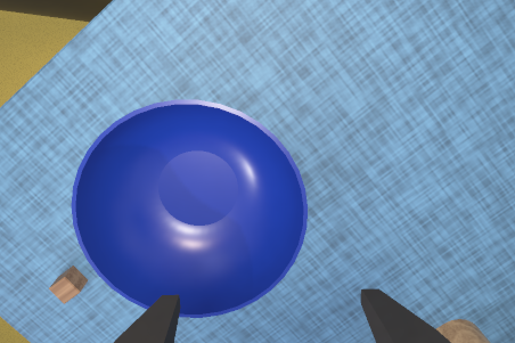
Relative to the gripper, how far over to the left or right is the bowl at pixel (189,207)? In m, please. Roughly is fine. Reply in plain English.
The horizontal offset in the image from the tool tip to the bowl is 0.06 m to the left.
Relative to the gripper, how far over to the left or right is the cube? In m, please. Roughly is fine. Reply in plain English.
The horizontal offset in the image from the tool tip to the cube is 0.16 m to the left.
Relative to the gripper, how far over to the left or right is point (57,337)? In m, please. Roughly is fine. Reply in plain English.
The horizontal offset in the image from the tool tip to point (57,337) is 0.19 m to the left.
After going 0.09 m forward, am I still short of the cube? Return a boolean.
True
In the camera on the hand, point (57,337) is how much up or down from the gripper center line? In m, please. Roughly is fine. Reply in plain English.
Relative to where the jaws point in the wrist view, point (57,337) is 0.15 m down.
At what distance from the camera does the bowl appear? In m, please. Roughly is fine. Reply in plain English.
The bowl appears at a camera distance of 0.33 m.
